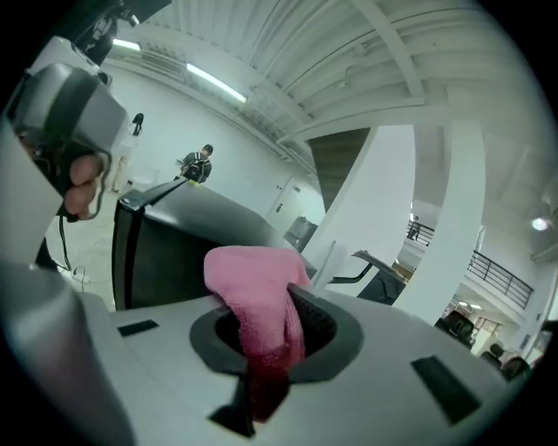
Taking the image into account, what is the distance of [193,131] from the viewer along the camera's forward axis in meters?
2.436

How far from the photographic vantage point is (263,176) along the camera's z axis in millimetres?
3601

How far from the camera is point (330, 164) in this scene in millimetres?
2299

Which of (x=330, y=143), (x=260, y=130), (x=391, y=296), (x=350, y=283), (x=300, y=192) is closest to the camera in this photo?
(x=391, y=296)

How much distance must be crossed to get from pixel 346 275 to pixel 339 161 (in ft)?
6.209

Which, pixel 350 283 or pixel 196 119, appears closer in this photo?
pixel 350 283

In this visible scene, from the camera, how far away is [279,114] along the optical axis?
7.133ft

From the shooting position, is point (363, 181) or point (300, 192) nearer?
point (363, 181)

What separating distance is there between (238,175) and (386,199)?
10.699 feet

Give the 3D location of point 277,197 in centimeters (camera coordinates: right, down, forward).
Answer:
(1.9, -72.3, 400.3)

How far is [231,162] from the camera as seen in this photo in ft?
10.219

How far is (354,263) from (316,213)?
12.668ft

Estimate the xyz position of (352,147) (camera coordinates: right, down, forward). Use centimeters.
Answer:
(115.3, -111.7, 169.4)

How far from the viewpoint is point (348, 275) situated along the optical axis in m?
1.100

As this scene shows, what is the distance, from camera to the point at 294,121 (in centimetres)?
218.9

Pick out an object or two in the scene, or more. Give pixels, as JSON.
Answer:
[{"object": "fridge", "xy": [178, 239]}, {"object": "cloth", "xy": [260, 301]}]

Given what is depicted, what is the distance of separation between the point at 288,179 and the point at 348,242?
2.971 meters

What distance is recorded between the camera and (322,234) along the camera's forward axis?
120.3 centimetres
